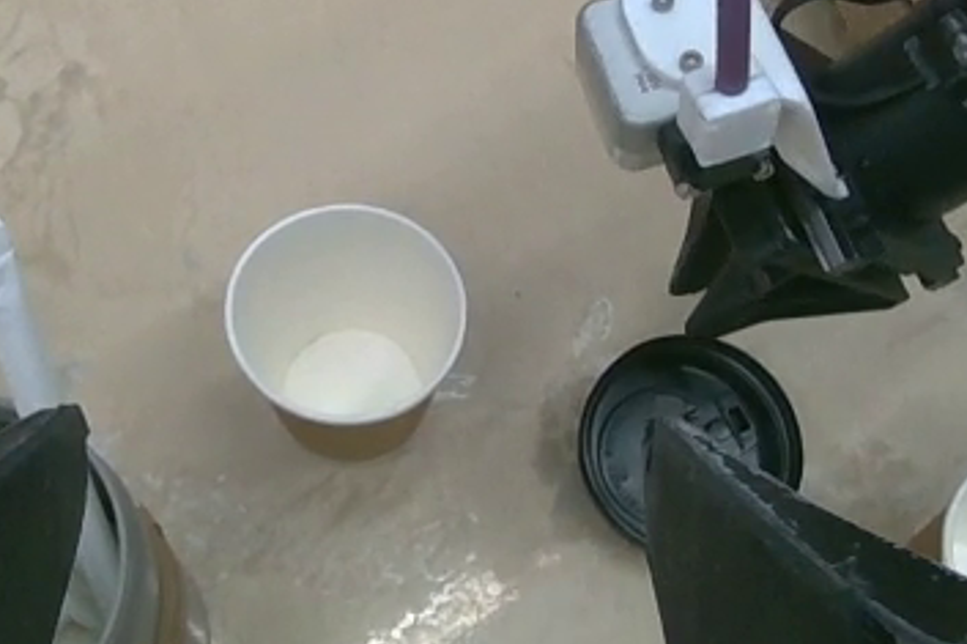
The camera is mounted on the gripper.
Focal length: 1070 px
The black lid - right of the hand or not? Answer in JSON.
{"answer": true}
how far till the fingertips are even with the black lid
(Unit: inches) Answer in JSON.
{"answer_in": 7.3}
